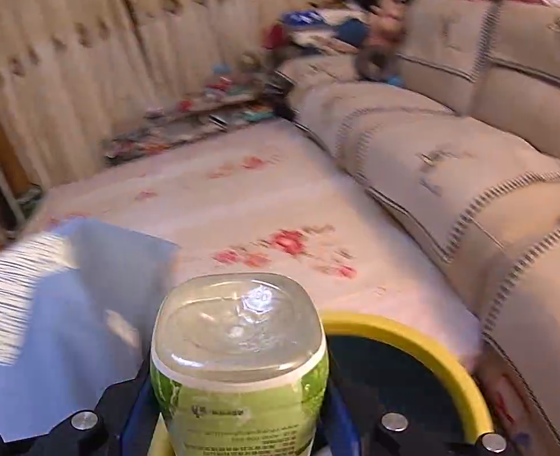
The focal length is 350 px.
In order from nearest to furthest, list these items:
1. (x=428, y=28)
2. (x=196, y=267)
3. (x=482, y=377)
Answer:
(x=482, y=377) < (x=196, y=267) < (x=428, y=28)

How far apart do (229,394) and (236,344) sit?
1.4 cm

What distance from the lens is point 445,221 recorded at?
31.64 inches

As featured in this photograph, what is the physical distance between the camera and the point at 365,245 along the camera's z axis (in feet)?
3.578

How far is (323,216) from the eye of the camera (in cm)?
126.7

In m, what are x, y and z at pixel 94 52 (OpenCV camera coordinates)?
(-1.319, -1.359, 2.116)

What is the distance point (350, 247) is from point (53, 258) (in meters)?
0.916

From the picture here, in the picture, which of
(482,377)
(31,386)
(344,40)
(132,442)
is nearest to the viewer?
(132,442)

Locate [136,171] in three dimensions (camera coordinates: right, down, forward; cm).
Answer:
(-87.9, -36.5, 203.0)

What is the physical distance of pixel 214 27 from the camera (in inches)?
90.80

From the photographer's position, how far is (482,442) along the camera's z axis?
61 mm

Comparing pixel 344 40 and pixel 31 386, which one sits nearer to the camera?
pixel 31 386

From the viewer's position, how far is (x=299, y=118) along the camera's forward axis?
73.02 inches

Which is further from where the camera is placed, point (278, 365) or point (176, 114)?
point (176, 114)

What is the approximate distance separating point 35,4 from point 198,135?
169.8 cm

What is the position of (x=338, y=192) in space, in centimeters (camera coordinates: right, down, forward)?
(23.4, -14.4, 139.0)

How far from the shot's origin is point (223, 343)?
0.286 feet

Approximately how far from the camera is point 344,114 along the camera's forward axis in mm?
1397

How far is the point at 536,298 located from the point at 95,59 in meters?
2.822

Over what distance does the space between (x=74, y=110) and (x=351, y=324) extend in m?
2.709

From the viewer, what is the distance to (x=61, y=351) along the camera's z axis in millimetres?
212

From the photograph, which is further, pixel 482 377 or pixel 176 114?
pixel 176 114

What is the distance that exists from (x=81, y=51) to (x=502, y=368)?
2.918m
